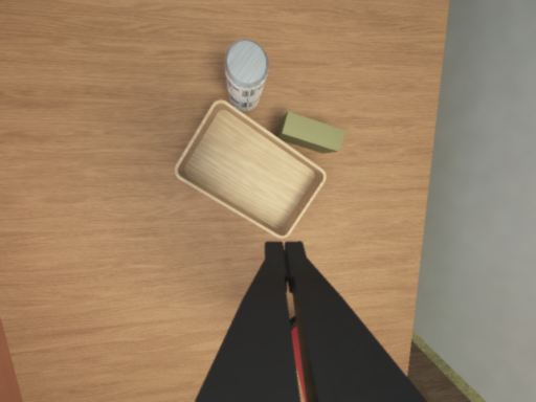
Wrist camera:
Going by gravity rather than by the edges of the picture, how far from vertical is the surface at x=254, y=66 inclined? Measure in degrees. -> Roughly 90°.
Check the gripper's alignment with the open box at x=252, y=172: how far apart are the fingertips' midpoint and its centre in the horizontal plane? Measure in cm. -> Roughly 2.9 cm.
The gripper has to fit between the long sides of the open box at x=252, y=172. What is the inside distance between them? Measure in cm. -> Roughly 13.3 cm.
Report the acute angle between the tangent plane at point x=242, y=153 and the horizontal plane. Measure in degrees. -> Roughly 0°.
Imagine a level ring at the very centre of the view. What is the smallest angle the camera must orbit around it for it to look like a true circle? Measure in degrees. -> Roughly 12°.
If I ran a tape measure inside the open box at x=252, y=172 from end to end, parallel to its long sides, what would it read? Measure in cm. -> Roughly 21.3 cm.
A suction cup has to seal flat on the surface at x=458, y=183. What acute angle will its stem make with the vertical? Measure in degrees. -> Roughly 90°.
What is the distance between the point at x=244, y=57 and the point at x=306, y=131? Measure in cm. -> Roughly 13.4 cm.
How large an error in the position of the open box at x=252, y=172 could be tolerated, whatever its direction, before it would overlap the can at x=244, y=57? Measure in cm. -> Roughly 0.8 cm.
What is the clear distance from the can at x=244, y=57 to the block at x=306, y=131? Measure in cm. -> Roughly 4.8 cm.
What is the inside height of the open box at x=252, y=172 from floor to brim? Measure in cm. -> Roughly 4.5 cm.
